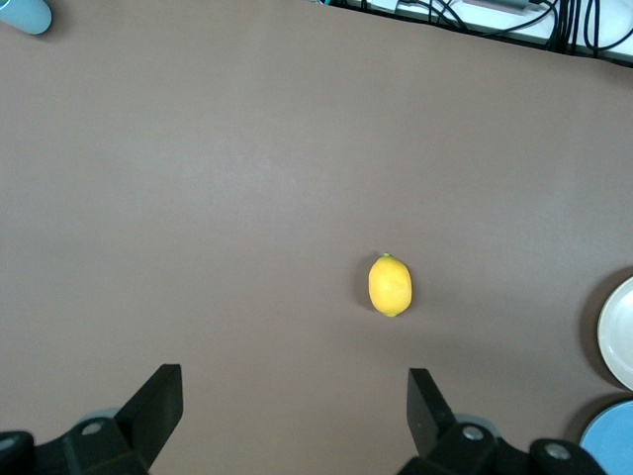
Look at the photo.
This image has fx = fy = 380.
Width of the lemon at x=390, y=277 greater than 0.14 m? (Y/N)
N
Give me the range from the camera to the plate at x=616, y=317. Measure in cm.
about 57.3 cm
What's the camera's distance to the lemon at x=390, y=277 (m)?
about 0.546 m
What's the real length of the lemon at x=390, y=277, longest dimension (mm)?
about 89 mm
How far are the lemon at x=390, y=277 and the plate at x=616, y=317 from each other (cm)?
about 35.5 cm
